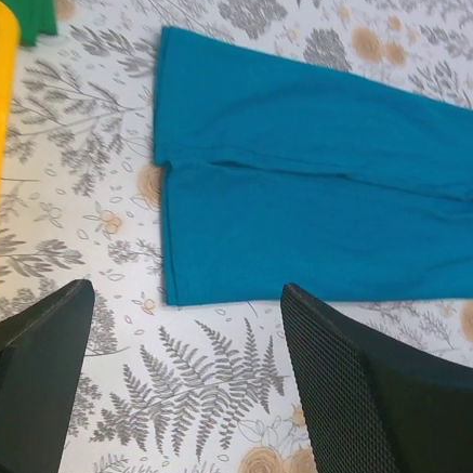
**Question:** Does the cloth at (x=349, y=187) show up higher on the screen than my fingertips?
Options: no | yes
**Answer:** yes

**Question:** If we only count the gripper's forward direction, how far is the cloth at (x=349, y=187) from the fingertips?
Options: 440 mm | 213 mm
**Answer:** 213 mm

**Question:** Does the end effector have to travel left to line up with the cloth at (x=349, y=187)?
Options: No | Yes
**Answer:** No

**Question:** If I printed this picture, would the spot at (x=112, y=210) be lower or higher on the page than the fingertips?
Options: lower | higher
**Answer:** higher

